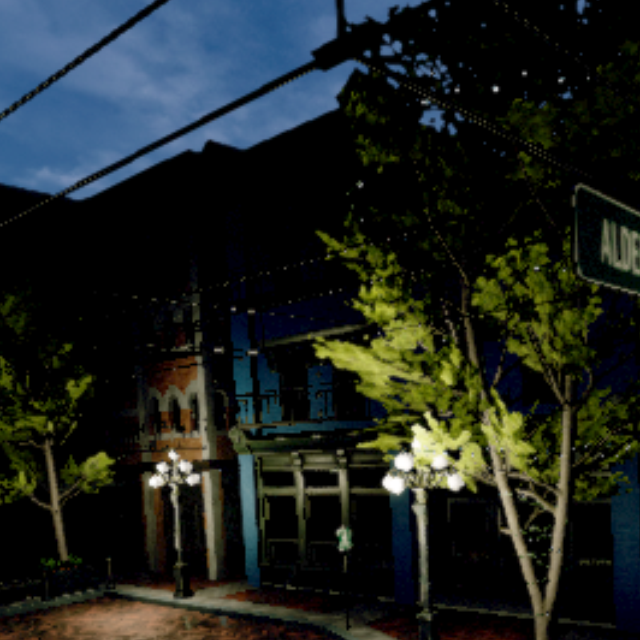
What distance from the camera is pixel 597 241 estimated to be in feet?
13.9

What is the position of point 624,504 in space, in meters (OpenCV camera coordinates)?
(5.42, 3.28, 13.26)

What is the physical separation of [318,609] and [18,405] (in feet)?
29.6

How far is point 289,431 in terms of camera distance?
19485 mm

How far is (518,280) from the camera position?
1016 cm

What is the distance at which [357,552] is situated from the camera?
1763 cm

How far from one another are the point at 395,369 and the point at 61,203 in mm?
22288

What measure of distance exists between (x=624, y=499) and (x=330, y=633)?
603cm

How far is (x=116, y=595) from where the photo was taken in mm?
19527

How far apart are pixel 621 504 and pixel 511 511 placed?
124 inches

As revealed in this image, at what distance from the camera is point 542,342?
1077 cm

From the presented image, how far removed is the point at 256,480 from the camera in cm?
1987

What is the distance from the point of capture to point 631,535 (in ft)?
43.0

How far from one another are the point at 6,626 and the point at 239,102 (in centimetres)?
1717

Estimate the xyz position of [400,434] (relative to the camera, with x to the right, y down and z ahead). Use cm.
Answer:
(175, 252, 1652)

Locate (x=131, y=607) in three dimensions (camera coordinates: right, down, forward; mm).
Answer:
(-4726, 7151, 18184)

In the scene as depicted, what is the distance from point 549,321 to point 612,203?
20.5ft

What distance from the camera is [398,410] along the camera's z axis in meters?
13.7
